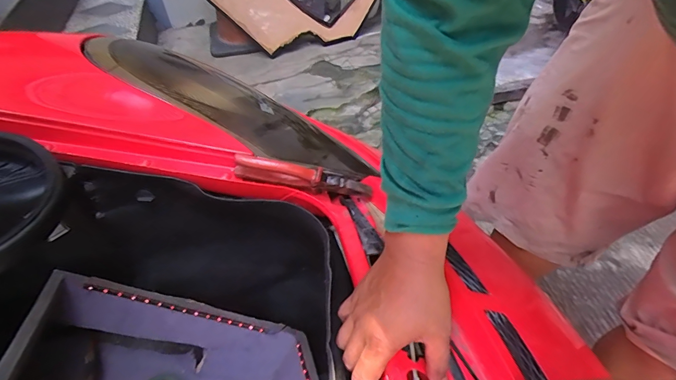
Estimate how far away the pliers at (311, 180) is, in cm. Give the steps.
Edge pixels: (235, 166), (371, 189)
True size parallel to the image plane ≈ 20.4 cm
Size in pixels = sqrt((371 - 235)^2 + (189 - 166)^2) = 138 px
Focal length ≈ 390 px
Distance from the camera = focal length * true size / size in pixels = 390 * 20.4 / 138 = 57.7 cm
